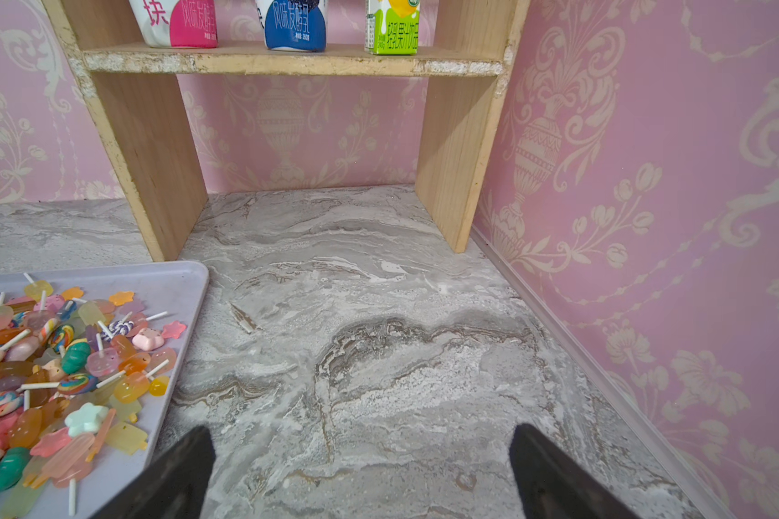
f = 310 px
### Check whether the tray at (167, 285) lies right of the TCP.
no

### What's the depth of the tray in this frame?
14.0 inches.

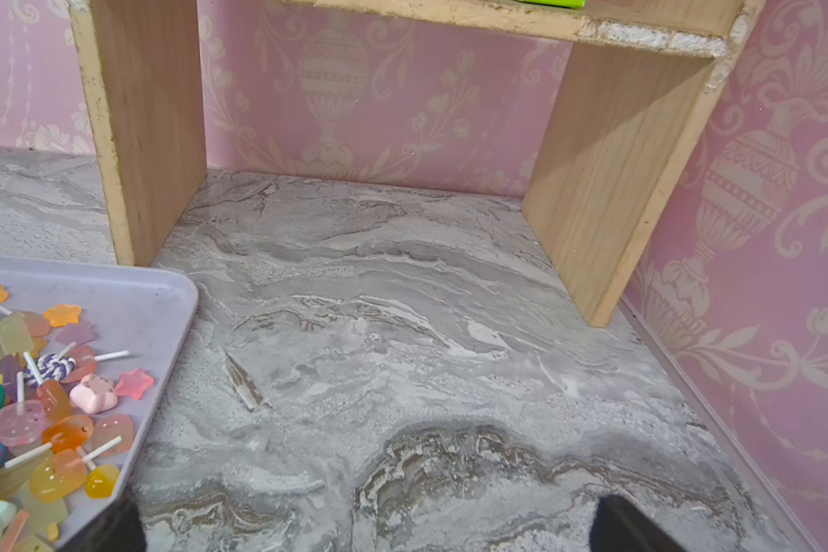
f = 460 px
### Check whether the tray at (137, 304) lies right of the TCP.
no

### What's the depth of the tray in this frame?
13.5 inches.

